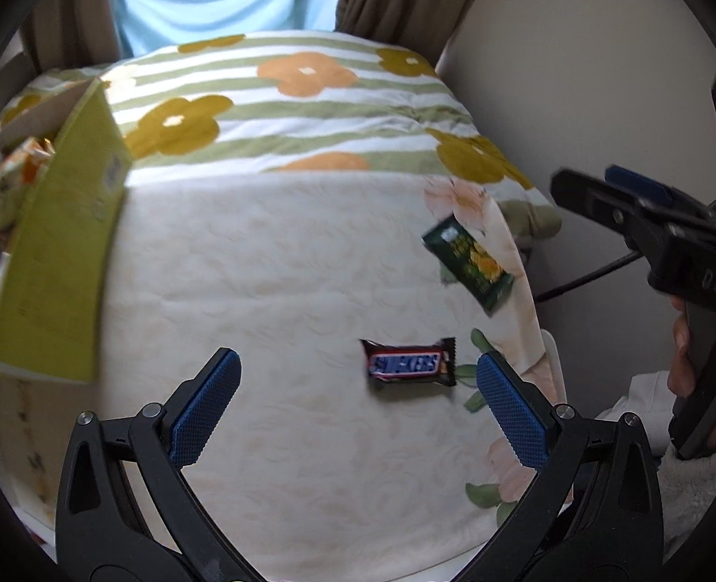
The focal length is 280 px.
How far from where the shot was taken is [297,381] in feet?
0.639

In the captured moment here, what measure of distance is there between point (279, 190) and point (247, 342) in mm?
145

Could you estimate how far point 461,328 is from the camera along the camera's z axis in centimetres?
23.8

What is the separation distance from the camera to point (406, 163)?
18.71 inches

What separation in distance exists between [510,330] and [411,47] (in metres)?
1.272

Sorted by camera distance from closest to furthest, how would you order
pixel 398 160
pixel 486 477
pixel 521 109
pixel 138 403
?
pixel 138 403 < pixel 486 477 < pixel 398 160 < pixel 521 109

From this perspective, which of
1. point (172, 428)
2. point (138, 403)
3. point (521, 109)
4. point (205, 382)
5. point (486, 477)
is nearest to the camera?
point (172, 428)

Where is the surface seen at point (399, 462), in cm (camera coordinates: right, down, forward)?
(3.2, 13.4, 18.6)

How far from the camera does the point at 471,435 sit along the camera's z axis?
0.204 meters

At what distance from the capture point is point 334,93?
601mm

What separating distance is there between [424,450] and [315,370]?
109 mm

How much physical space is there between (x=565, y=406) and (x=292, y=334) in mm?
182

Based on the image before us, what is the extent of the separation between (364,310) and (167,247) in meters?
0.182

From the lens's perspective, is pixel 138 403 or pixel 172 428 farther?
pixel 138 403

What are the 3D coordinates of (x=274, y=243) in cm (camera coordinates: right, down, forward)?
(-7.1, -4.0, 22.9)

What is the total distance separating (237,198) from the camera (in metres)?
0.236

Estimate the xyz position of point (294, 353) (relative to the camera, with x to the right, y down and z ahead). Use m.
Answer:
(-0.047, 0.047, 0.202)

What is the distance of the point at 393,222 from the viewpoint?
26.3 cm

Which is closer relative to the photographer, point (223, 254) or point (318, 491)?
point (318, 491)

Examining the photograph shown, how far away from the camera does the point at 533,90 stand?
1.779ft

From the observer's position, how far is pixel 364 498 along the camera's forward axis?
171 millimetres

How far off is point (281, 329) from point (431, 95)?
0.808 m
